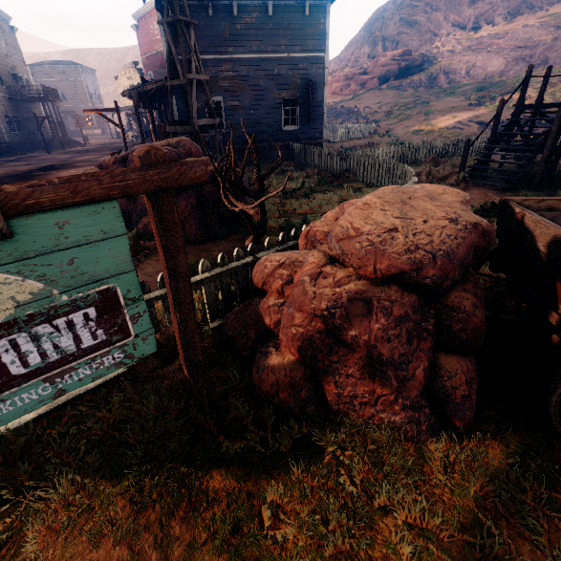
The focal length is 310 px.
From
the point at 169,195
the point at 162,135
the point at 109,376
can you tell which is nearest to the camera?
the point at 169,195

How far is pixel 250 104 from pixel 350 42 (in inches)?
2595

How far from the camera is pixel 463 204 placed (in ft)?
9.71

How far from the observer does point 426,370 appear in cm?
264

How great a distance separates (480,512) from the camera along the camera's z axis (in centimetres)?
220

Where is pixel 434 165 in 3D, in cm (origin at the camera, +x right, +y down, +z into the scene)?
(730, -547, 1454)

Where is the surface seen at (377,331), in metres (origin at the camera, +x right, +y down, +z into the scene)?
(0.80, 0.41, 2.52)

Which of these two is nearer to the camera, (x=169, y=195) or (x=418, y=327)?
(x=169, y=195)

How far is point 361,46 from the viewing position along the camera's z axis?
59.2m

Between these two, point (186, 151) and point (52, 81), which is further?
point (52, 81)

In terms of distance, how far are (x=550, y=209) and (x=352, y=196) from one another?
7058mm

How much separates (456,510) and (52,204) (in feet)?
10.6

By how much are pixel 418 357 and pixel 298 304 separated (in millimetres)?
1123

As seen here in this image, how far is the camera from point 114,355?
207 cm

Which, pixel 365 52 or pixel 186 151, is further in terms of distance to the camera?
pixel 365 52

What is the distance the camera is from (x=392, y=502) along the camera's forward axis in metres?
2.27

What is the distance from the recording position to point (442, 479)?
2.36m

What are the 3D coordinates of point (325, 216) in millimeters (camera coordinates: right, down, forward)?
(567, -818, 3879)

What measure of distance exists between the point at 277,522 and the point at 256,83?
1778 centimetres

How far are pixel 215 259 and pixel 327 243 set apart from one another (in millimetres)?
3157

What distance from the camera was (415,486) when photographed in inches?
93.7

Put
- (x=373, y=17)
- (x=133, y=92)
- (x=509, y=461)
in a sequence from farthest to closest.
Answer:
(x=373, y=17)
(x=133, y=92)
(x=509, y=461)

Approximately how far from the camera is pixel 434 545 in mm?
2049
